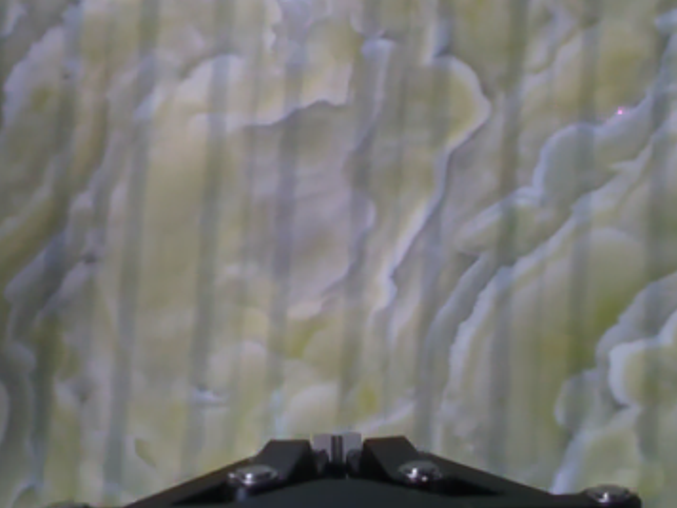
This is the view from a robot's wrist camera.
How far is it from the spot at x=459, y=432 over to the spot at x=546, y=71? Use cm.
19.9 centimeters.
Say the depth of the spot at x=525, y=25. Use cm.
46.0 centimeters.
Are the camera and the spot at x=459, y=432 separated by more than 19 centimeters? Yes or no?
Yes.
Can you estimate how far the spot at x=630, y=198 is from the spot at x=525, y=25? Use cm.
10.9 centimeters.
